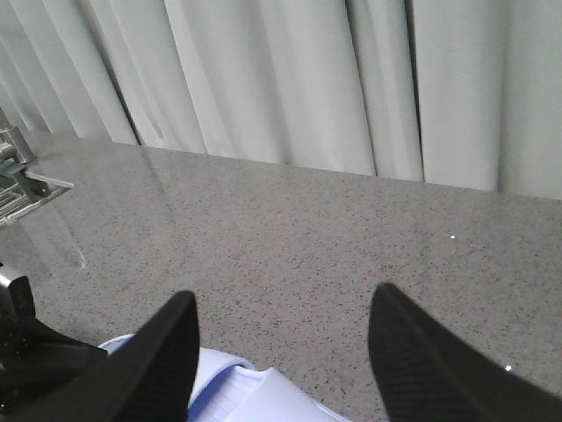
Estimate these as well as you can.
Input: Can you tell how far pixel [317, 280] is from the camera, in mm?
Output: 499 millimetres
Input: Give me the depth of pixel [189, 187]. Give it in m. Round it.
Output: 0.78 metres
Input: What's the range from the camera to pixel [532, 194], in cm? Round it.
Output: 56 centimetres
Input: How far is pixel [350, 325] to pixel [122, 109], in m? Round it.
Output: 0.81 metres
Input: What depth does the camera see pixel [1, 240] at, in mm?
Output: 760 millimetres
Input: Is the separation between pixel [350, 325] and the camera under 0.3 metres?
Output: Nope
